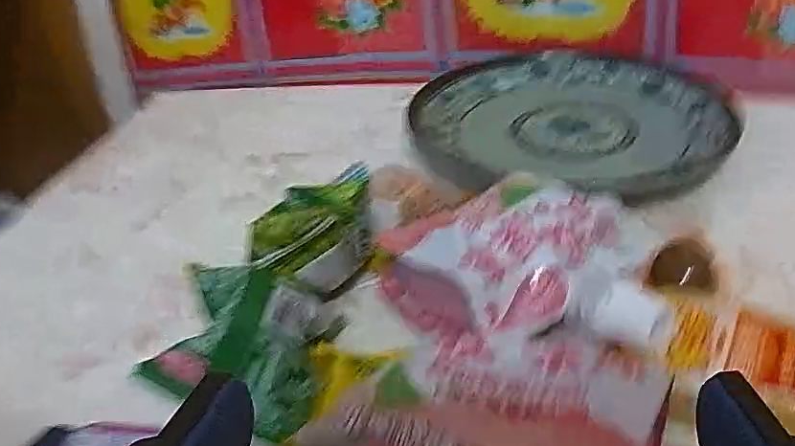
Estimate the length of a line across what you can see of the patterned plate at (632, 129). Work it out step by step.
True size ~ 17.2 cm
Edges: (408, 111), (739, 137)
Size in the image = sqrt((739 - 408)**2 + (137 - 111)**2) = 332 px
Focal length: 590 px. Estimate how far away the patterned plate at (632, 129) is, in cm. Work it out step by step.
Depth = focal length * true size / size in the image = 590 * 17.2 / 332 = 30.6 cm
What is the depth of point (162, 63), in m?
0.440
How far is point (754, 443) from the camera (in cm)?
8.4
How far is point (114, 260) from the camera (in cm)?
24.1
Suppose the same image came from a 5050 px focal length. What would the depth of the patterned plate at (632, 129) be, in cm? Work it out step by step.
Depth = focal length * true size / size in the image = 5050 * 17.2 / 332 = 261.6 cm
